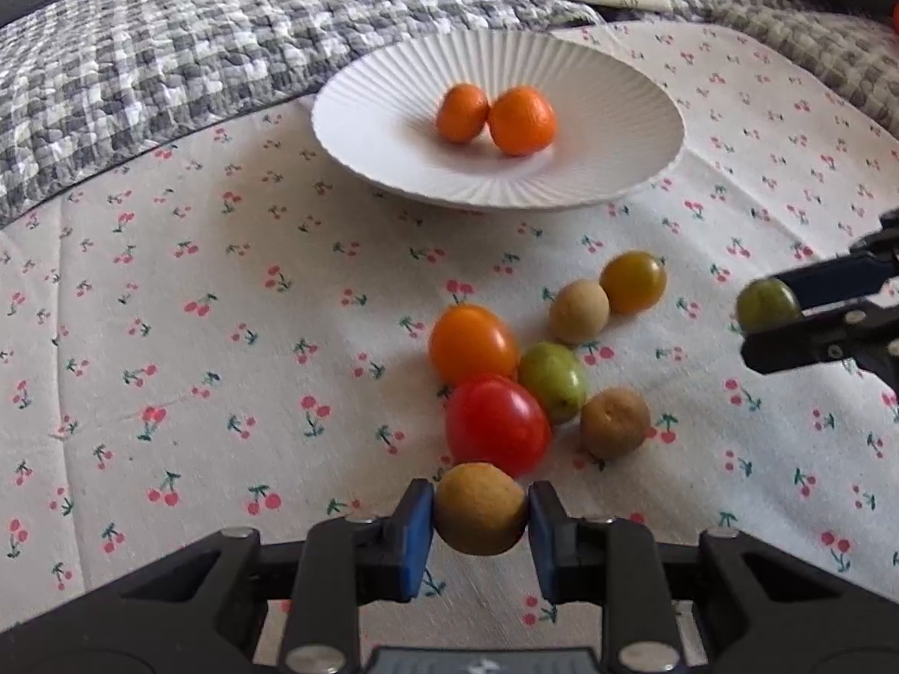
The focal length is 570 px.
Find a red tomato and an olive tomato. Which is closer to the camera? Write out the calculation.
Red tomato: at (497, 424), depth ≈ 18.8 cm
Olive tomato: at (633, 280), depth ≈ 24.7 cm
Comparison: 18.8 < 24.7
Closer to the camera: red tomato
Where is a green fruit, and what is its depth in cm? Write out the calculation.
Location: (552, 379)
Edge pixels: (530, 348), (580, 410)
Apparent size = √((580 − 530)² + (410 − 348)²) = 80 px
Physical size ≈ 3.1 cm
Depth = focal length × physical size ÷ apparent size = 570 × 3.1 ÷ 80 = 22.1 cm
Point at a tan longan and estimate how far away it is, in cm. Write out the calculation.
Location: (481, 509)
Edge pixels: (480, 463), (480, 556)
Apparent size = 556 − 463 = 93 px
Physical size ≈ 2.4 cm
Depth = focal length × physical size ÷ apparent size = 570 × 2.4 ÷ 93 = 14.7 cm
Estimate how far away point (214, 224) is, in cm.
29.0
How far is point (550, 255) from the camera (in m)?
0.279
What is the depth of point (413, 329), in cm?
24.9
